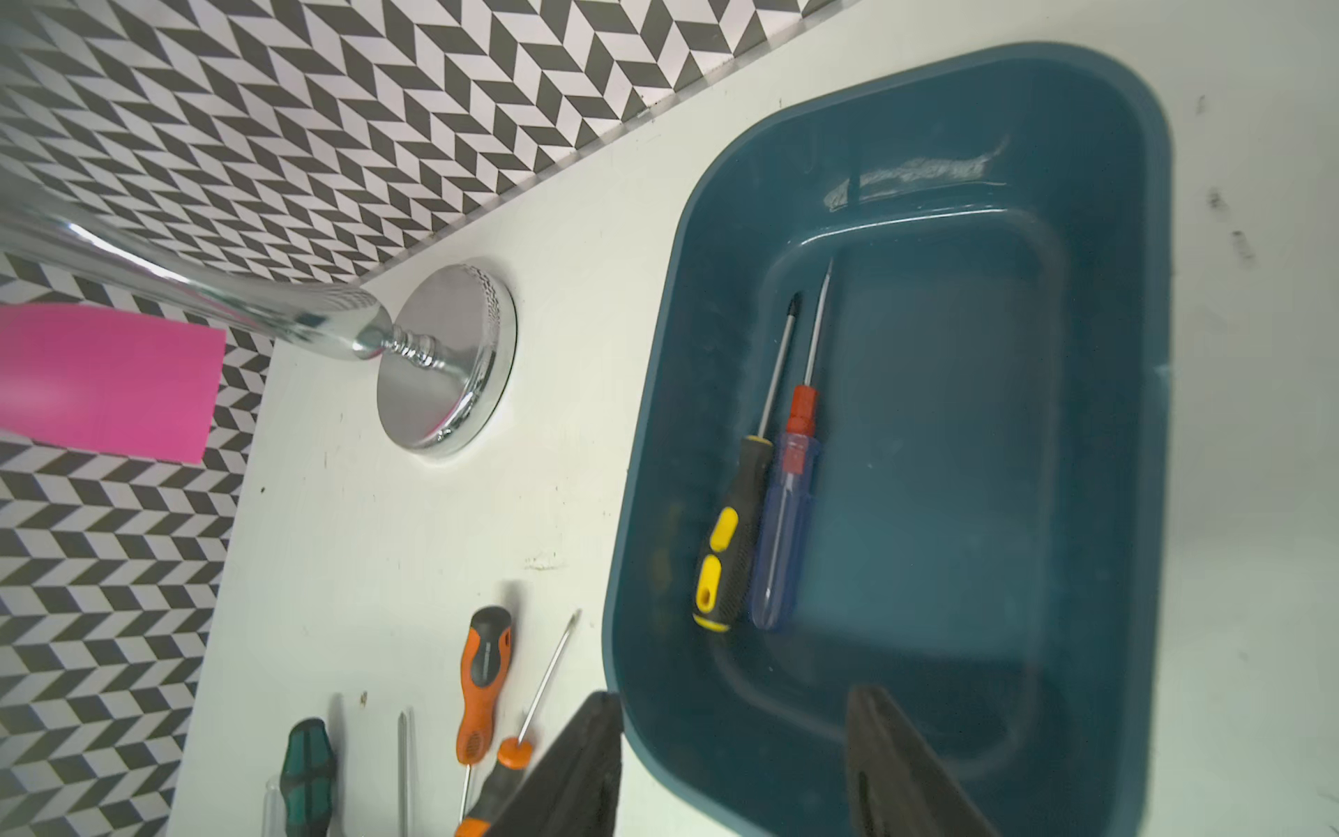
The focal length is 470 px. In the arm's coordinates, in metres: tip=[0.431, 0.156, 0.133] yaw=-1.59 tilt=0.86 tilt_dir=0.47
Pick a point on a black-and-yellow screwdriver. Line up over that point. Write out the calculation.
Black-and-yellow screwdriver: at (730, 535)
Spot straight below the gripper: (844, 637)
Error right in the picture: about -0.041 m
Error up in the picture: about 0.038 m
Picture right, in the arm's axes = (cos(yaw), sin(yaw)) = (cos(-1.59), sin(-1.59)) = (-0.019, -1.000)
Picture up, in the arm's axes = (-sin(yaw), cos(yaw)) = (1.000, -0.019)
Move = error right * picture right + error up * picture up = -0.041 * (-0.019, -1.000) + 0.038 * (1.000, -0.019) = (0.039, 0.040) m
Goal = tip + move = (0.431, 0.156) + (0.039, 0.040) = (0.470, 0.196) m
Distance to move = sqrt(0.039^2 + 0.040^2) = 0.056 m
Lined up before moving (within 0.02 m)? 0.056 >= 0.02, so no
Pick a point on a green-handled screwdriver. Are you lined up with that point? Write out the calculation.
Green-handled screwdriver: at (308, 775)
Spot straight below the gripper: (844, 637)
Error right in the picture: about -0.370 m
Error up in the picture: about -0.108 m
Picture right, in the arm's axes = (cos(yaw), sin(yaw)) = (cos(-1.59), sin(-1.59)) = (-0.019, -1.000)
Picture up, in the arm's axes = (-sin(yaw), cos(yaw)) = (1.000, -0.019)
Move = error right * picture right + error up * picture up = -0.370 * (-0.019, -1.000) + (-0.108) * (1.000, -0.019) = (-0.101, 0.372) m
Goal = tip + move = (0.431, 0.156) + (-0.101, 0.372) = (0.330, 0.528) m
Distance to move = sqrt((-0.101)^2 + 0.372^2) = 0.385 m
Lined up (within 0.02 m)? 0.385 >= 0.02, so no
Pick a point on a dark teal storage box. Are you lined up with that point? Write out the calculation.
Dark teal storage box: at (978, 347)
Spot straight below the gripper: (844, 637)
Error right in the picture: about 0.063 m
Error up in the picture: about 0.110 m
Picture right, in the arm's axes = (cos(yaw), sin(yaw)) = (cos(-1.59), sin(-1.59)) = (-0.019, -1.000)
Picture up, in the arm's axes = (-sin(yaw), cos(yaw)) = (1.000, -0.019)
Move = error right * picture right + error up * picture up = 0.063 * (-0.019, -1.000) + 0.110 * (1.000, -0.019) = (0.109, -0.065) m
Goal = tip + move = (0.431, 0.156) + (0.109, -0.065) = (0.540, 0.091) m
Distance to move = sqrt(0.109^2 + (-0.065)^2) = 0.127 m
Lined up (within 0.02 m)? 0.127 >= 0.02, so no
